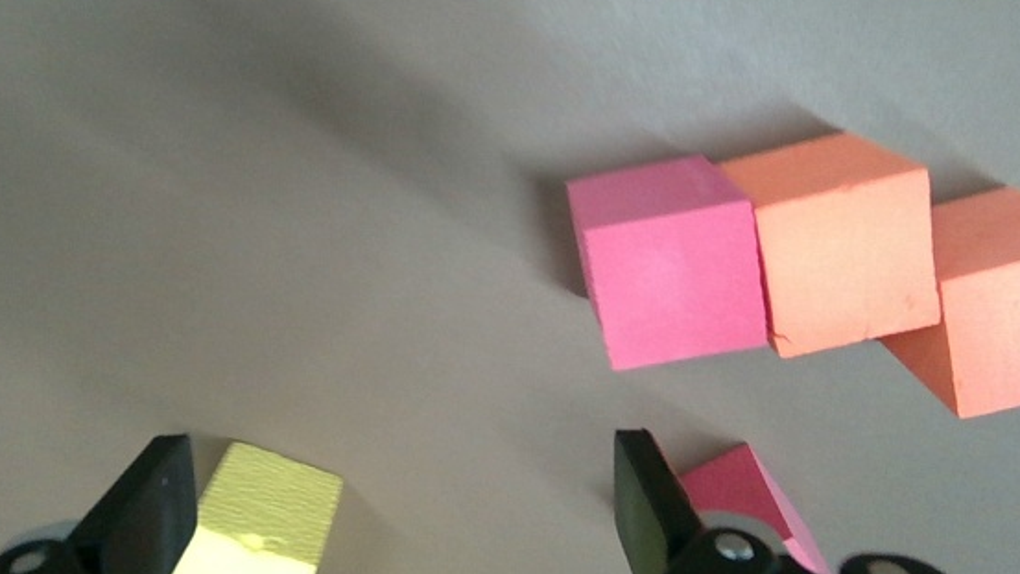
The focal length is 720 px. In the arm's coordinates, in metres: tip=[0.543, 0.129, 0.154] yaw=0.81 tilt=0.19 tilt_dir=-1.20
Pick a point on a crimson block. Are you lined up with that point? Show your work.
Crimson block: at (670, 263)
Going straight down, the gripper lands at: (453, 214)
Error right in the picture ≈ 0.081 m
Error up in the picture ≈ 0.003 m
Picture right, in the arm's axes = (cos(yaw), sin(yaw)) = (cos(0.81), sin(0.81)) = (0.689, 0.724)
Picture up, in the arm's axes = (-sin(yaw), cos(yaw)) = (-0.724, 0.689)
Move = error right × picture right + error up × picture up = 0.081 × (0.689, 0.724) + 0.003 × (-0.724, 0.689) = (0.054, 0.061) m
Goal = tip + move = (0.543, 0.129) + (0.054, 0.061) = (0.597, 0.190) m
Distance to move = √(0.054² + 0.061²) = 0.081 m
Lined up (within 0.02 m)? 0.081 ≥ 0.02, so no
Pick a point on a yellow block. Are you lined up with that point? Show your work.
Yellow block: at (249, 549)
Going straight down, the gripper lands at: (453, 214)
Error right in the picture ≈ -0.087 m
Error up in the picture ≈ -0.136 m
Picture right, in the arm's axes = (cos(yaw), sin(yaw)) = (cos(0.81), sin(0.81)) = (0.689, 0.724)
Picture up, in the arm's axes = (-sin(yaw), cos(yaw)) = (-0.724, 0.689)
Move = error right × picture right + error up × picture up = -0.087 × (0.689, 0.724) + (-0.136) × (-0.724, 0.689) = (0.039, -0.157) m
Goal = tip + move = (0.543, 0.129) + (0.039, -0.157) = (0.582, -0.028) m
Distance to move = √(0.039² + (-0.157)²) = 0.162 m
Lined up (within 0.02 m)? 0.162 ≥ 0.02, so no
